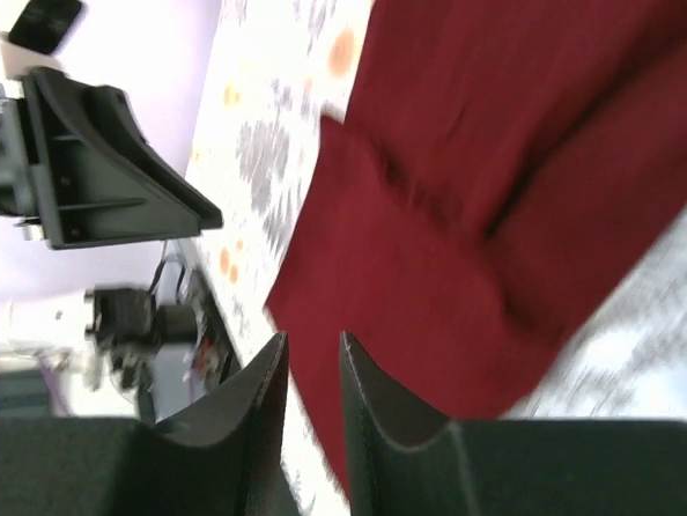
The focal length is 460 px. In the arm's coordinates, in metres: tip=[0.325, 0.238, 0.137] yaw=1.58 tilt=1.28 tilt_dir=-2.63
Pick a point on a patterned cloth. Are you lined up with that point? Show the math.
Patterned cloth: pixel (285, 54)
Going straight down, the gripper lands at: (525, 341)
Error right in the image ≈ -0.246 m
Error up in the image ≈ 0.284 m
Image right, in the arm's axes = (cos(yaw), sin(yaw)) = (cos(1.58), sin(1.58)) = (-0.009, 1.000)
Image up, in the arm's axes = (-sin(yaw), cos(yaw)) = (-1.000, -0.009)
Move = error right × image right + error up × image up = -0.246 × (-0.009, 1.000) + 0.284 × (-1.000, -0.009) = (-0.282, -0.249) m
Goal = tip + move = (0.325, 0.238) + (-0.282, -0.249) = (0.043, -0.011) m
Distance to move = √((-0.282)² + (-0.249)²) = 0.376 m
Lined up (within 0.02 m)? 0.376 ≥ 0.02, so no
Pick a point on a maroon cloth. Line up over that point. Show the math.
Maroon cloth: pixel (503, 170)
Going straight down, the gripper lands at: (525, 341)
Error right in the image ≈ -0.003 m
Error up in the image ≈ 0.083 m
Image right, in the arm's axes = (cos(yaw), sin(yaw)) = (cos(1.58), sin(1.58)) = (-0.009, 1.000)
Image up, in the arm's axes = (-sin(yaw), cos(yaw)) = (-1.000, -0.009)
Move = error right × image right + error up × image up = -0.003 × (-0.009, 1.000) + 0.083 × (-1.000, -0.009) = (-0.083, -0.004) m
Goal = tip + move = (0.325, 0.238) + (-0.083, -0.004) = (0.242, 0.234) m
Distance to move = √((-0.083)² + (-0.004)²) = 0.083 m
Lined up before moving (within 0.02 m)? 0.083 ≥ 0.02, so no
